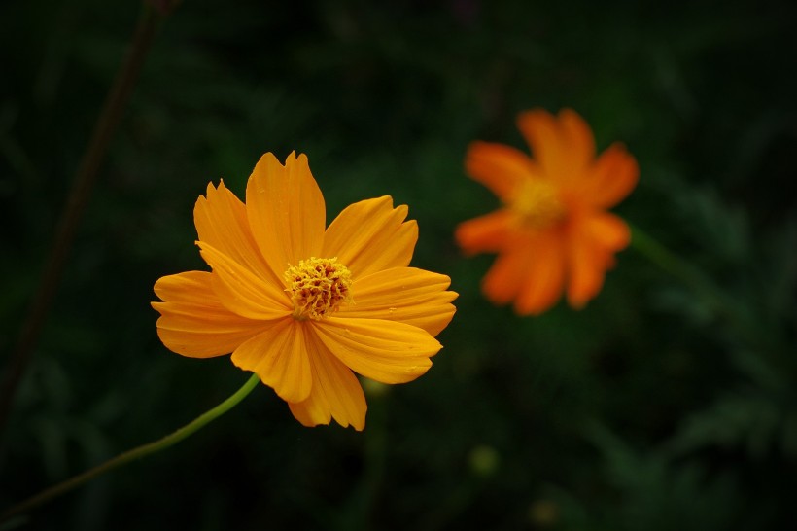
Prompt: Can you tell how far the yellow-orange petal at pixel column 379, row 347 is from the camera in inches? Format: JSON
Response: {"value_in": 9.3}

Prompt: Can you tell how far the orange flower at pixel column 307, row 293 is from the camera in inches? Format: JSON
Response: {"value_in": 9.6}

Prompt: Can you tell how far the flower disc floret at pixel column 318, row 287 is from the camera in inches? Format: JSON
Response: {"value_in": 9.6}

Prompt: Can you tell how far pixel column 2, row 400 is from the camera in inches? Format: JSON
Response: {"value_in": 10.8}

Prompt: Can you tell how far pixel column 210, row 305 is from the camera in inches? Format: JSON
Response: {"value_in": 9.0}

